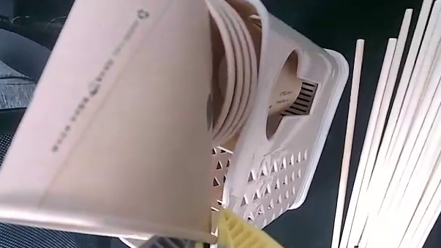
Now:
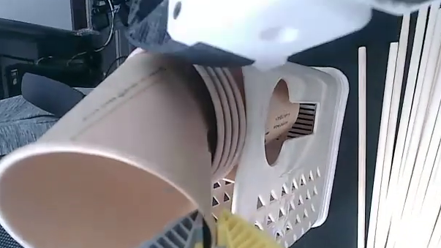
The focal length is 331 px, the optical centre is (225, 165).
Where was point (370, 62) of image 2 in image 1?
[367, 56]
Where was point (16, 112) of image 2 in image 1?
out of view
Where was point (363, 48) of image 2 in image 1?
[362, 41]
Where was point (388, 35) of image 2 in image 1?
[388, 30]
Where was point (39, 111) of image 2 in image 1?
[11, 72]
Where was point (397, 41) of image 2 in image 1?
[396, 37]
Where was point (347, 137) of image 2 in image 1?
[336, 127]
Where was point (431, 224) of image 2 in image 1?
[407, 221]
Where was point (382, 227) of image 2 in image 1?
[359, 221]
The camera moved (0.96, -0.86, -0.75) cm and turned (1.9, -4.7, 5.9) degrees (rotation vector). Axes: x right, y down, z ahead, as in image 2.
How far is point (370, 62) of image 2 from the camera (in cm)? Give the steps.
Match in image 1: (367, 56)
Lens distortion: small
Without the rotation = (367, 56) rotated by (-1.9, 4.7, -5.9) degrees = (387, 48)
Parallax in x = 387 - 370 = 17 px
Pixels from centre = 387 - 225 = 162 px
Depth = (focal length * move right - pixels from centre * move ahead) / parallax = (331 * 0.96 - 162 * (-0.75)) / 17 = (317.76 - (-121.5)) / 17 = 439.26 / 17 = 25.8 cm
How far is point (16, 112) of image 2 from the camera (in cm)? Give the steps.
Match in image 1: out of view, so can't triangulate
Depth ≈ 75.2 cm
